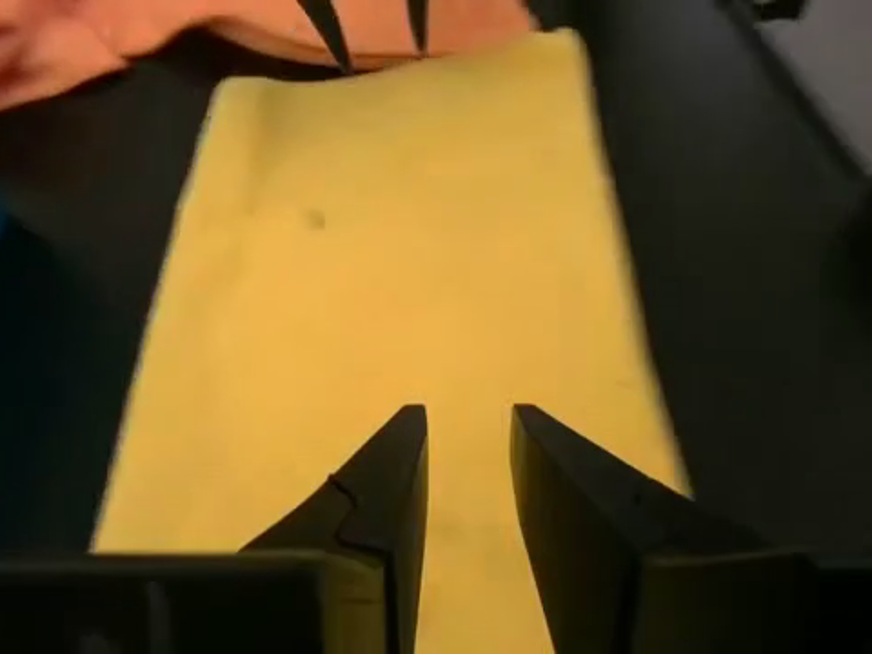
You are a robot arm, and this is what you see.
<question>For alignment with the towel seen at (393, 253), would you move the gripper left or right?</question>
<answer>left</answer>
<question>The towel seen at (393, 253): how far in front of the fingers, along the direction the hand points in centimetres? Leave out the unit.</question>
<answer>17.0</answer>
